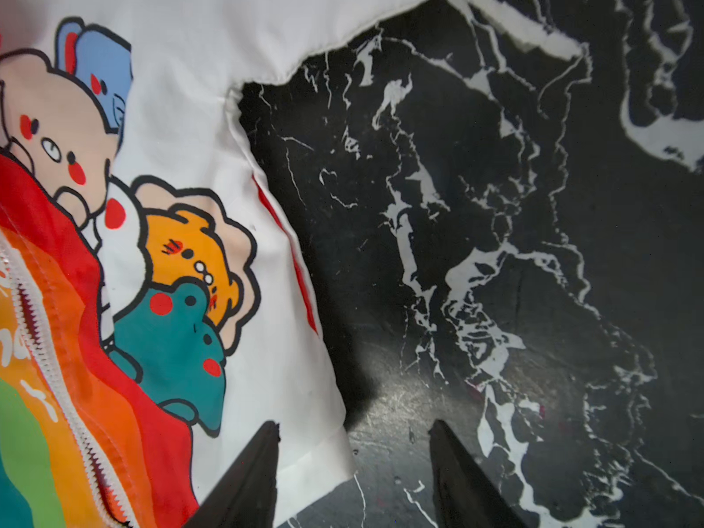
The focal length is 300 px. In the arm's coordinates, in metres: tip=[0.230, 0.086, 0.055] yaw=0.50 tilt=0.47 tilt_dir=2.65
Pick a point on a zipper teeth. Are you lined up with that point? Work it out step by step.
Zipper teeth: pixel (38, 345)
Going straight down, the gripper lands at: (385, 375)
Gap right in the picture ≈ -0.209 m
Gap up in the picture ≈ -0.001 m
Picture right, in the arm's axes = (cos(yaw), sin(yaw)) = (cos(0.50), sin(0.50)) = (0.878, 0.479)
Picture up, in the arm's axes = (-sin(yaw), cos(yaw)) = (-0.479, 0.878)
Move = gap right × picture right + gap up × picture up = -0.209 × (0.878, 0.479) + (-0.001) × (-0.479, 0.878) = (-0.183, -0.101) m
Target = tip + move = (0.230, 0.086) + (-0.183, -0.101) = (0.047, -0.015) m
Length of the move = √((-0.183)² + (-0.101)²) = 0.209 m
Lined up (within 0.02 m)? 0.209 ≥ 0.02, so no
